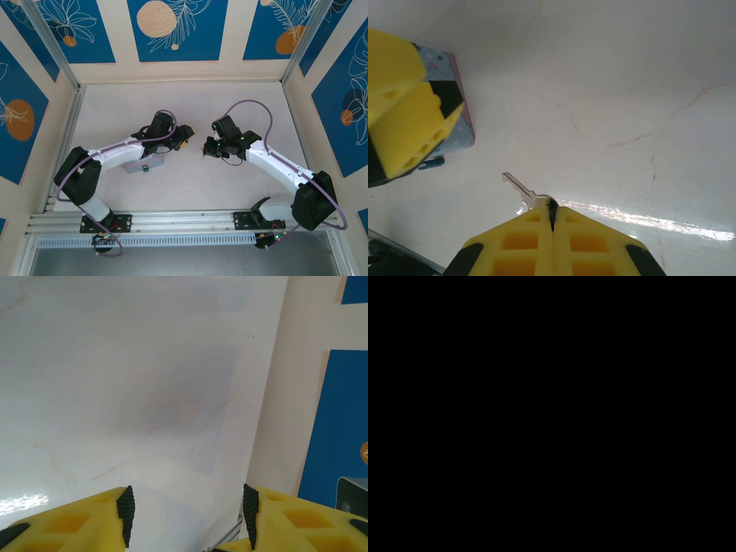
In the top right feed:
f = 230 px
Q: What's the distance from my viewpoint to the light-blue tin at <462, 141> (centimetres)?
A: Approximately 27 centimetres.
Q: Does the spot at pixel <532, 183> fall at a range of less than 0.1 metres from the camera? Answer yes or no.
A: no
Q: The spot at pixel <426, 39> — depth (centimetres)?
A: 31 centimetres from the camera.
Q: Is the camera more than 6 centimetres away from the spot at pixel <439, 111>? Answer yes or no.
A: yes
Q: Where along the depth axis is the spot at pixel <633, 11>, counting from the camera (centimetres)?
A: Depth: 18 centimetres.
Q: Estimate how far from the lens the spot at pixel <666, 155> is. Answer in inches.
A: Looks like 7 inches.
